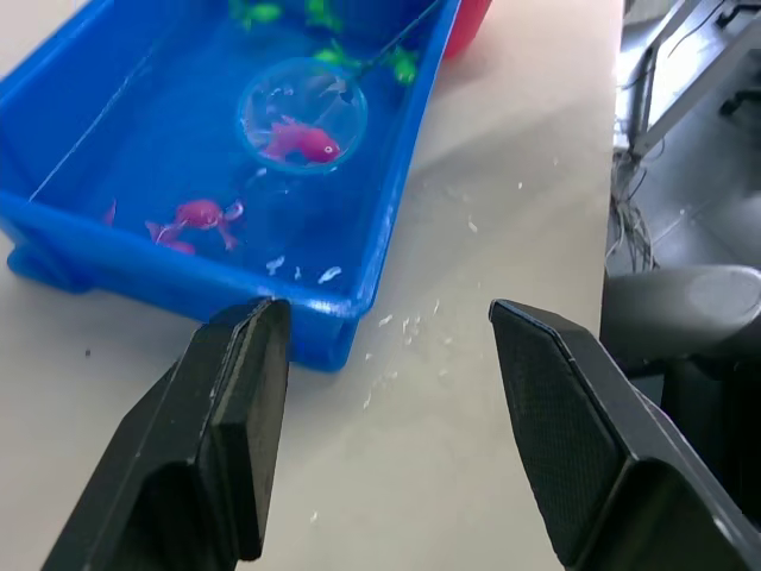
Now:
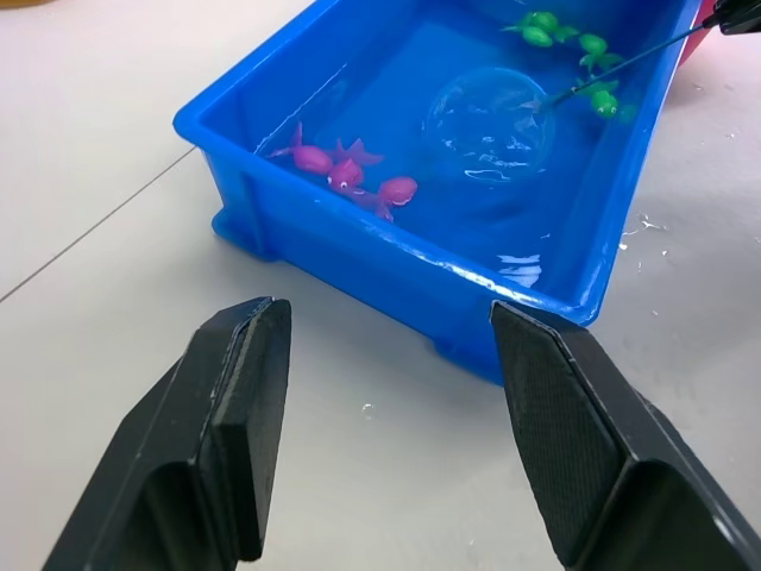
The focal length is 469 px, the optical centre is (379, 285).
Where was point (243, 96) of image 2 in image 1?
[5, 131]
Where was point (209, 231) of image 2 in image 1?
[7, 271]
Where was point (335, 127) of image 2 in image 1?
[135, 142]
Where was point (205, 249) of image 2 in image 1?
[6, 289]
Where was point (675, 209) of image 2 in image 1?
[473, 177]
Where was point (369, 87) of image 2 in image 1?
[166, 95]
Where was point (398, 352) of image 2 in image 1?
hidden
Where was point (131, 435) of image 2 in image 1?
on the gripper
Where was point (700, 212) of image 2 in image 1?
[494, 176]
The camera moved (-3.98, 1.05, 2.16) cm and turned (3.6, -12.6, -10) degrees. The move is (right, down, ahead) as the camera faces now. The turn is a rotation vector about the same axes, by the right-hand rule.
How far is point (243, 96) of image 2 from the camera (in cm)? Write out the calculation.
Same point in image 1: (5, 131)
Lens distortion: small
With the camera's turn undone = (5, 131) rotated by (-3.6, 12.6, 10) degrees = (179, 135)
Parallax in x = 179 - 243 = -64 px
Pixels from centre = 179 - 379 = -200 px
Depth = (focal length × move right - pixels from centre × move ahead) / parallax = (469 × (-3.98) - (-200) × 2.16) / (-64) = (-1866.62 - (-432)) / (-64) = -1434.62 / (-64) = 22.4 cm
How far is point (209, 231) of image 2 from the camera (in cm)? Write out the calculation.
Same point in image 1: (7, 271)
Lens distortion: small
With the camera's turn undone = (7, 271) rotated by (-3.6, 12.6, 10) degrees = (157, 253)
Parallax in x = 157 - 209 = -52 px
Pixels from centre = 157 - 379 = -222 px
Depth = (focal length × move right - pixels from centre × move ahead) / parallax = (469 × (-3.98) - (-222) × 2.16) / (-52) = (-1866.62 - (-479.52)) / (-52) = -1387.1 / (-52) = 26.7 cm
